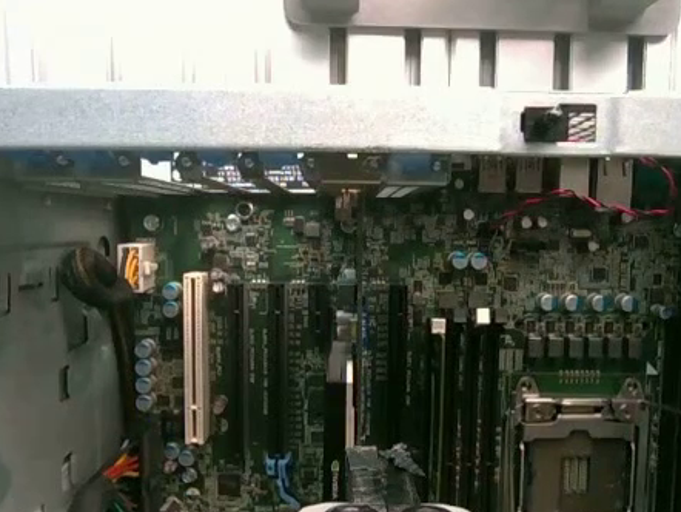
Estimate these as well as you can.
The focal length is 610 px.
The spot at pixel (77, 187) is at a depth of 244 mm.
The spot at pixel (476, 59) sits 325 mm from the camera.
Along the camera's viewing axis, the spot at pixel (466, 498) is 310 mm out.
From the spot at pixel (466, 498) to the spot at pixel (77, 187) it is 239 mm.
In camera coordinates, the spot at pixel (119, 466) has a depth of 278 mm.
